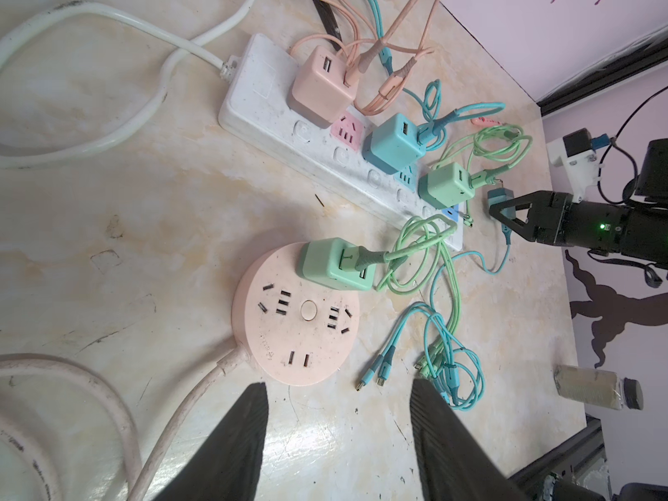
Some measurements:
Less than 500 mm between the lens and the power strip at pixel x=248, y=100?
yes
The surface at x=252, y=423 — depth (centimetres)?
about 8.2 cm
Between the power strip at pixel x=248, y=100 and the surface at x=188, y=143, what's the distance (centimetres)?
about 5.4 cm
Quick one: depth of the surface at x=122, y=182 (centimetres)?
about 18.3 cm
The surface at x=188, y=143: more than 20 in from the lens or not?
no
